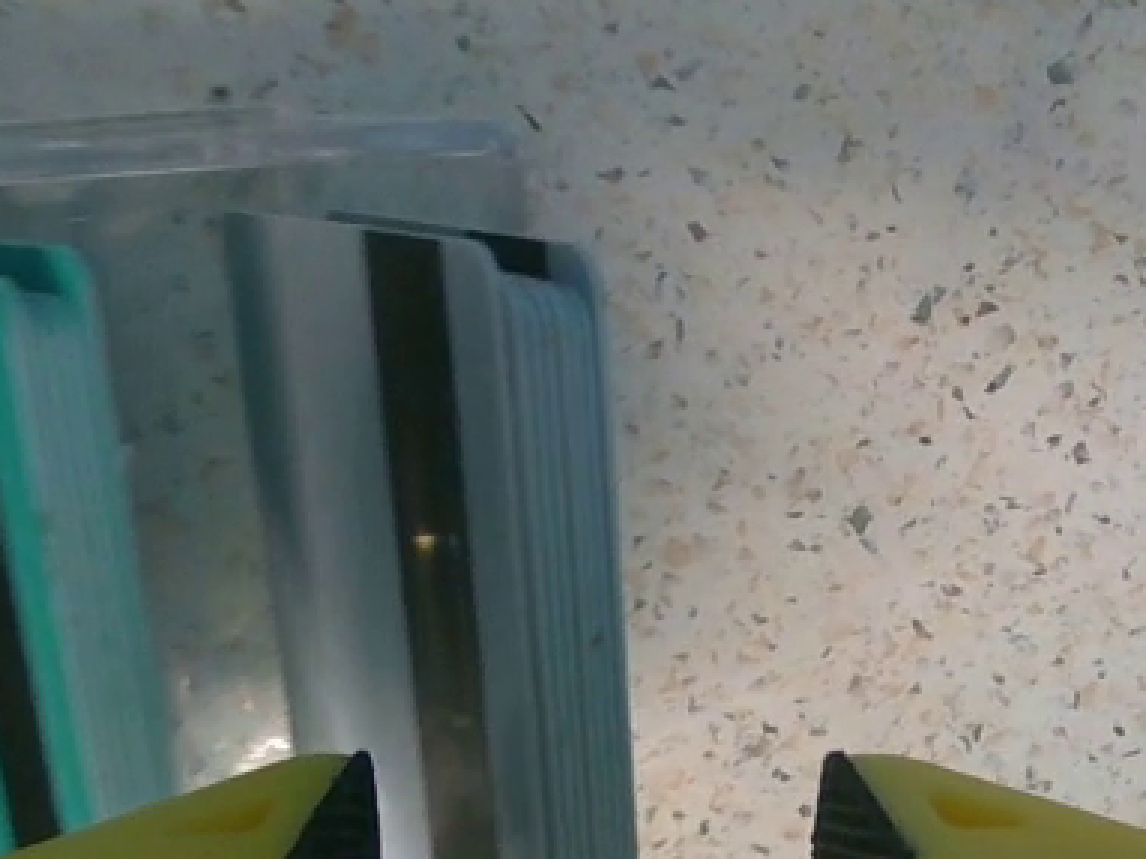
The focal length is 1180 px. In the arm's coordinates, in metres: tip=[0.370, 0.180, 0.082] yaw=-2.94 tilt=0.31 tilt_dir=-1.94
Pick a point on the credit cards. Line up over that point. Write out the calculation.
Credit cards: pixel (474, 546)
Spot straight below the gripper: (588, 779)
Offset right in the picture ≈ -0.008 m
Offset up in the picture ≈ 0.019 m
Picture right, in the arm's axes = (cos(yaw), sin(yaw)) = (cos(-2.94), sin(-2.94)) = (-0.980, -0.200)
Picture up, in the arm's axes = (-sin(yaw), cos(yaw)) = (0.200, -0.980)
Move = offset right × picture right + offset up × picture up = -0.008 × (-0.980, -0.200) + 0.019 × (0.200, -0.980) = (0.012, -0.017) m
New position = tip + move = (0.370, 0.180) + (0.012, -0.017) = (0.382, 0.163) m
Distance to move = √(0.012² + (-0.017)²) = 0.021 m
Lined up before the move (within 0.02 m)? 0.021 ≥ 0.02, so no
